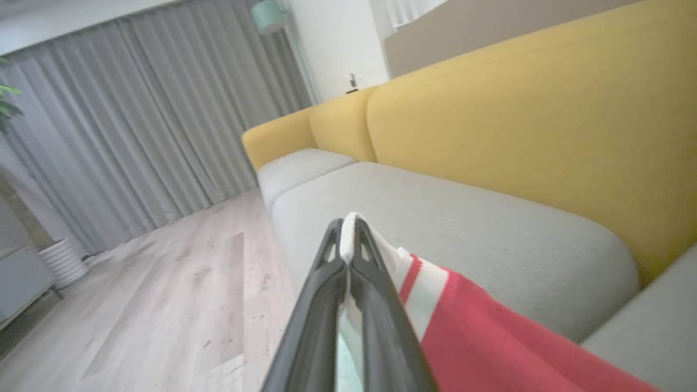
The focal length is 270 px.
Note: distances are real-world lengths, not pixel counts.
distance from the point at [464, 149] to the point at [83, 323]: 85.6 inches
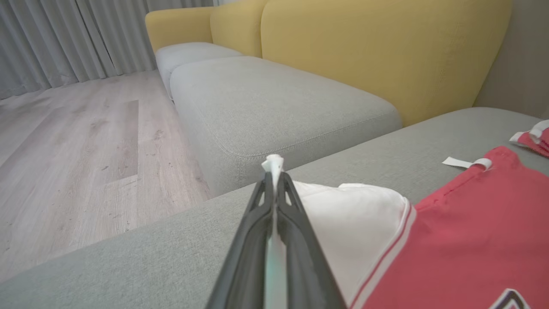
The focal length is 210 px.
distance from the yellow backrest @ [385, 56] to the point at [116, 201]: 43.3 inches
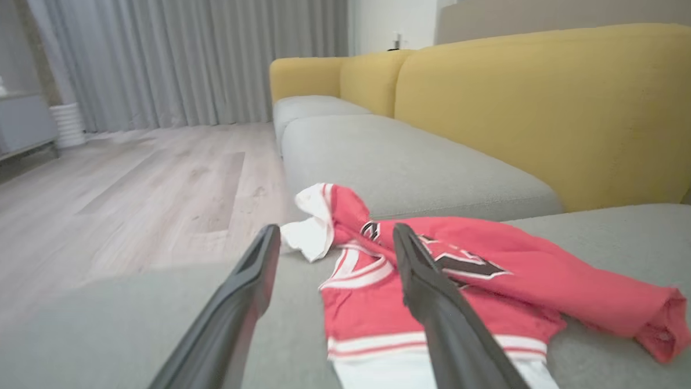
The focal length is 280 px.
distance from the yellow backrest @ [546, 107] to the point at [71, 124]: 128.0 inches
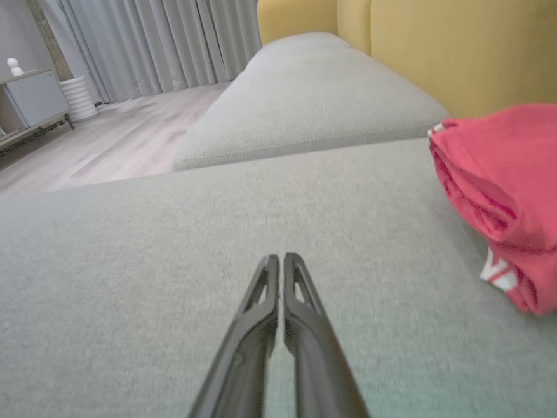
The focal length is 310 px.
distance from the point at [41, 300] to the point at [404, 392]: 9.9 inches
